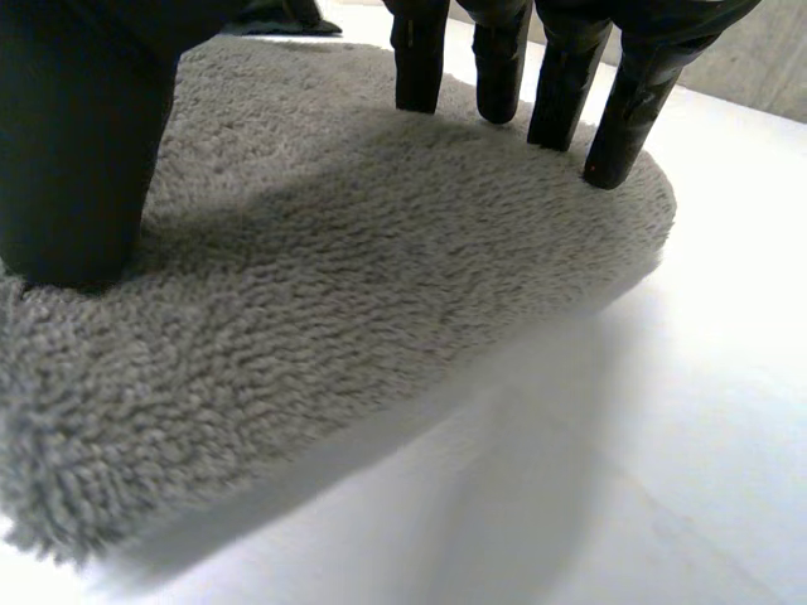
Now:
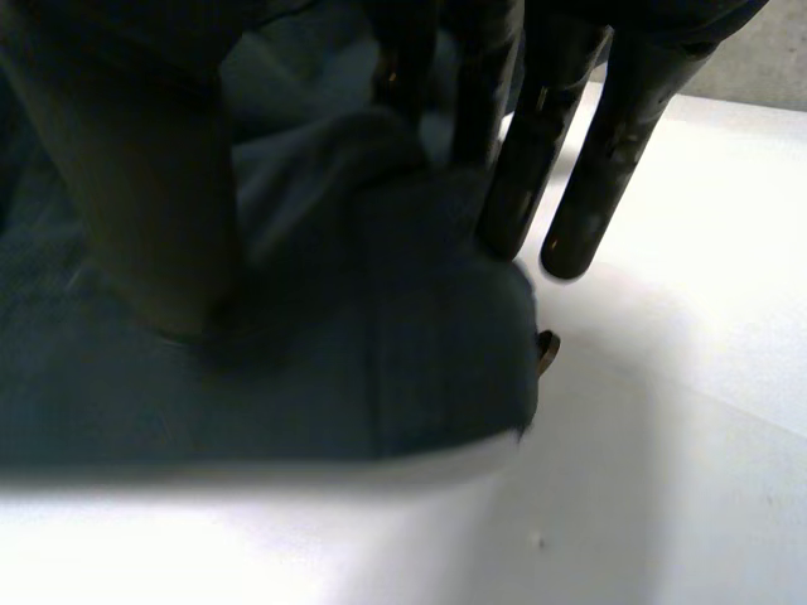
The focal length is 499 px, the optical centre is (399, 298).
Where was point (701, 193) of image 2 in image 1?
[799, 252]
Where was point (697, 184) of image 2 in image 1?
[795, 238]
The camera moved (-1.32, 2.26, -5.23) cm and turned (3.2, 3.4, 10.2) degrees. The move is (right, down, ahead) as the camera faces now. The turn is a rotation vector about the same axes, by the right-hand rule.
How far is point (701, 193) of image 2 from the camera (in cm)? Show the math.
Same point in image 1: (799, 252)
Lens distortion: small
Without the rotation = (799, 252) rotated by (-3.2, -3.4, -10.2) degrees = (739, 217)
Parallax in x = 739 − 701 = 38 px
Pixels from centre = 739 − 399 = 340 px
Depth = (focal length × move right − pixels from centre × move ahead) / parallax = (499 × (-1.32) − 340 × (-5.23)) / 38 = (-658.68 − (-1778.2)) / 38 = 1119.52 / 38 = 29.5 cm
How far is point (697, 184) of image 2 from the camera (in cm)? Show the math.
Same point in image 1: (795, 238)
Lens distortion: small
Without the rotation = (795, 238) rotated by (-3.2, -3.4, -10.2) degrees = (733, 205)
Parallax in x = 733 − 697 = 36 px
Pixels from centre = 733 − 399 = 334 px
Depth = (focal length × move right − pixels from centre × move ahead) / parallax = (499 × (-1.32) − 334 × (-5.23)) / 36 = (-658.68 − (-1746.82)) / 36 = 1088.14 / 36 = 30.2 cm
